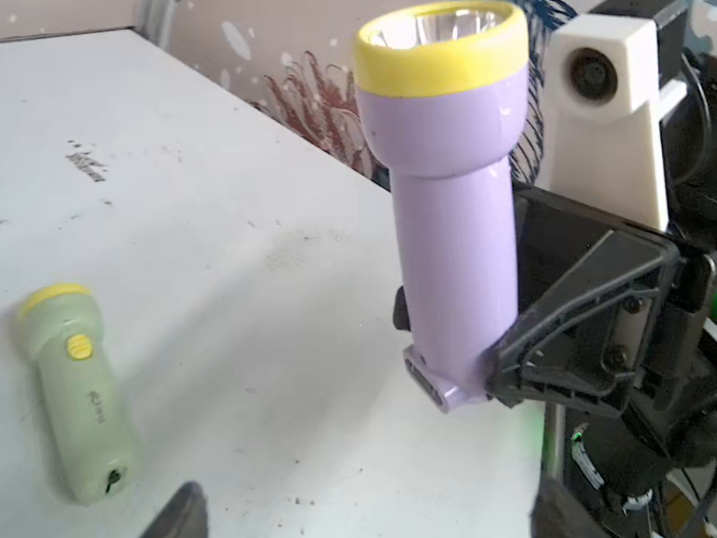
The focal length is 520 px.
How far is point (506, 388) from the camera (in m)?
0.171
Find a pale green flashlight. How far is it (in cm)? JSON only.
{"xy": [61, 328], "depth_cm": 31.1}
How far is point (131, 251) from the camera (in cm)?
43.9
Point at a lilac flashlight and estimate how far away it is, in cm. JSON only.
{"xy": [444, 56], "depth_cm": 11.9}
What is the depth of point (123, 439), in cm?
28.1
